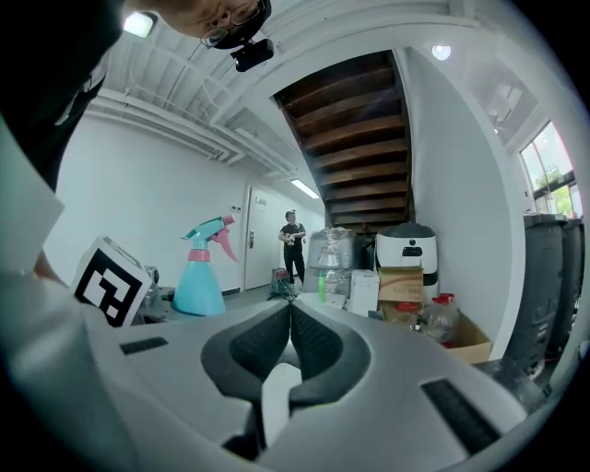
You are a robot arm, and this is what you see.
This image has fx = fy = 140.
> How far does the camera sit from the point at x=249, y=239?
251.1cm
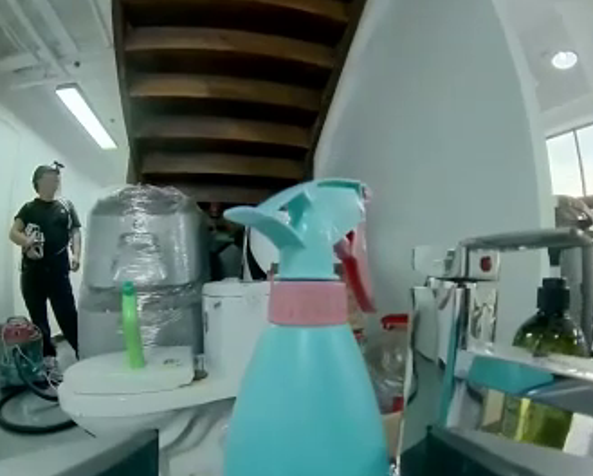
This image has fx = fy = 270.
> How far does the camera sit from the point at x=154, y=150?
183.1cm
